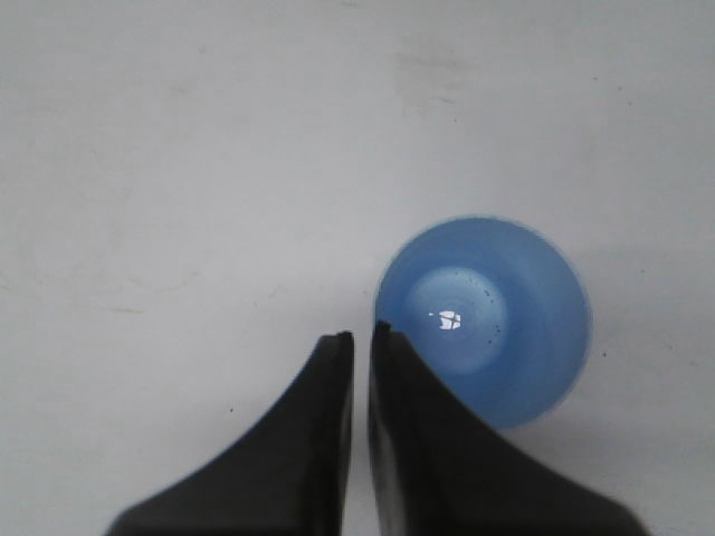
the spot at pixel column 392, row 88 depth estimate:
28.4 centimeters
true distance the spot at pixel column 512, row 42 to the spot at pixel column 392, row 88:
6.6 centimeters
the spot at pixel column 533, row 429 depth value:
25.9 centimeters
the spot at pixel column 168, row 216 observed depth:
27.9 centimeters
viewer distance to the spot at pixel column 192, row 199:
28.0 centimeters
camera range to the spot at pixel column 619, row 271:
26.7 centimeters
